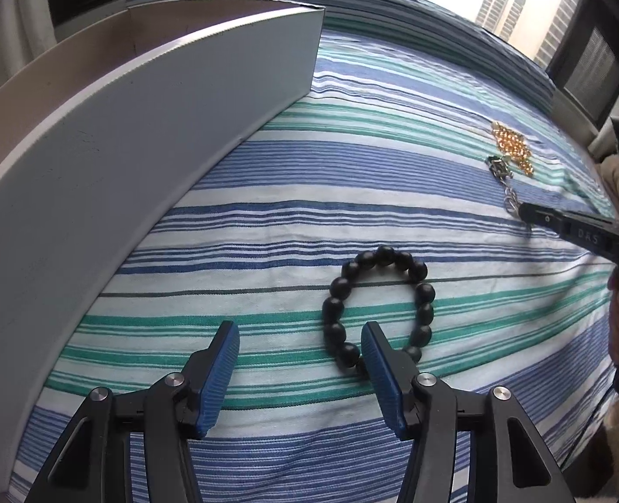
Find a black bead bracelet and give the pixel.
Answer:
(333,307)

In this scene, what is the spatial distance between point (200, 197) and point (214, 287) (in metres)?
0.065

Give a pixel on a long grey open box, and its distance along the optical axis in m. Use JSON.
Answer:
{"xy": [125, 153], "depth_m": 0.101}

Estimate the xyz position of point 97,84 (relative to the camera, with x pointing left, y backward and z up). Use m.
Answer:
(0.086, -0.069, 0.070)

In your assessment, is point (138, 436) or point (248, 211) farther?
point (248, 211)

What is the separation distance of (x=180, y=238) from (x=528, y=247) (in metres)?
0.299

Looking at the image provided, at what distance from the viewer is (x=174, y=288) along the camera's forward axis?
5.30 inches

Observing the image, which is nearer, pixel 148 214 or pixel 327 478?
pixel 327 478

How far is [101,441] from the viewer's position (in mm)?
41

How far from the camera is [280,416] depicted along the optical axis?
11.3 cm

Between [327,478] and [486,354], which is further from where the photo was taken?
[486,354]

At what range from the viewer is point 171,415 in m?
0.058

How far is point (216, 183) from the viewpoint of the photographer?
174 mm

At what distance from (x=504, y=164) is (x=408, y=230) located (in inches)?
8.35

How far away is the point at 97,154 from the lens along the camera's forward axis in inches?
3.34

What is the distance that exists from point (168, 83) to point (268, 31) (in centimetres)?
8.7

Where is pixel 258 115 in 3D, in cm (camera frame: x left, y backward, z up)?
(4.0, -19.7, 11.0)

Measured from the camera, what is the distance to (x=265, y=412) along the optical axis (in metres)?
0.112

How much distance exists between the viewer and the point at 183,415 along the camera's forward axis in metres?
0.062
